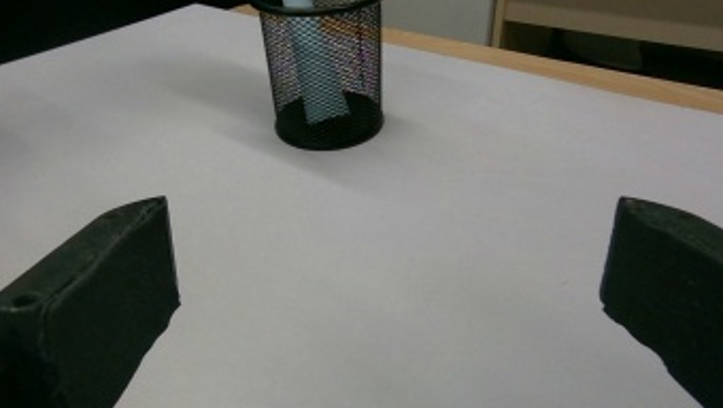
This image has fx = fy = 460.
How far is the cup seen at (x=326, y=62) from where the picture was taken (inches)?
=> about 11.3 inches
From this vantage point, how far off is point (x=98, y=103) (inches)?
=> about 15.8 inches
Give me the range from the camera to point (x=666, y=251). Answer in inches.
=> about 3.2 inches
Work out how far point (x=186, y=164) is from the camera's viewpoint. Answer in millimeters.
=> about 316 millimeters
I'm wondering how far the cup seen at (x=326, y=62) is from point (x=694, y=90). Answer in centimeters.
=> about 33.3 centimeters
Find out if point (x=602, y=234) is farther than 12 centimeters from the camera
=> yes
